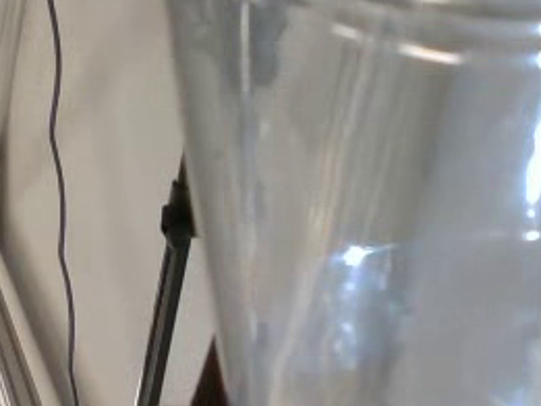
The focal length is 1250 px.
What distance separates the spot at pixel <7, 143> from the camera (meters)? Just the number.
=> 3.375
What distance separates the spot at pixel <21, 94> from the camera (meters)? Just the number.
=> 3.229
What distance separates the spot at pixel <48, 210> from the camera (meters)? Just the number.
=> 2.952
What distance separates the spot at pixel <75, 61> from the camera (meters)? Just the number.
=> 2.756
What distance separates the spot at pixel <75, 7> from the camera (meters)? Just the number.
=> 2.760
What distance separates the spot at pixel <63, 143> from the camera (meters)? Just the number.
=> 2.841
